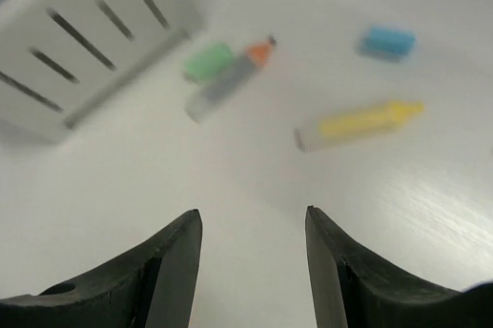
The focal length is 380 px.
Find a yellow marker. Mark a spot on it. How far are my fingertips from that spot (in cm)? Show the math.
Where the fingertips would meet: pixel (252, 217), depth: about 14.9 cm
Yellow marker: pixel (326, 132), depth: about 32.3 cm
Forward = object depth - fingertip depth = 32.3 - 14.9 = 17.4 cm
Right of the fingertips: about 5.7 cm
Down from the fingertips: about -5.1 cm
Distance = sqrt(forward^2 + right^2 + down^2) = sqrt(17.4^2 + 5.7^2 + (-5.1)^2) = 19.0 cm
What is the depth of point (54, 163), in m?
0.37
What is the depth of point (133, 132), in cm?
36.1
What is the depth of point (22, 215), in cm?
36.1
